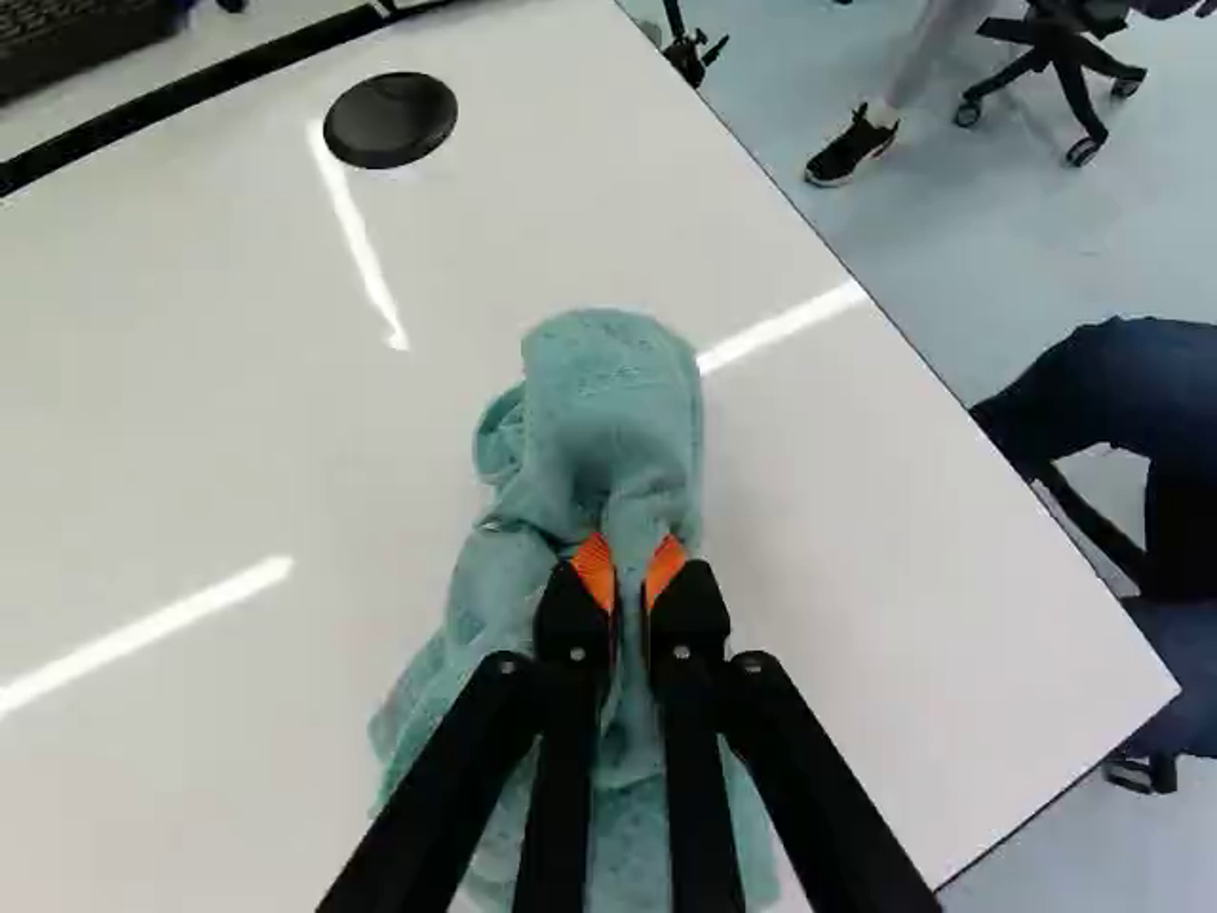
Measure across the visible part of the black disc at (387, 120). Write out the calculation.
Real size ~ 9.0 cm
Edge pixels: (324, 120), (455, 120)
Size in the image = 455 - 324 = 131 px
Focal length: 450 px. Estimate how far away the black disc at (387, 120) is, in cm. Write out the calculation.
Depth = focal length * real size / size in the image = 450 * 9.0 / 131 = 30.9 cm
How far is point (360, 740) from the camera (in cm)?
18.8
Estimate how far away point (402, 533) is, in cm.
21.6
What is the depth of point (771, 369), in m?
0.242
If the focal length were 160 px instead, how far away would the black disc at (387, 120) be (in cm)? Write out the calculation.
Depth = focal length * real size / size in the image = 160 * 9.0 / 131 = 11.0 cm
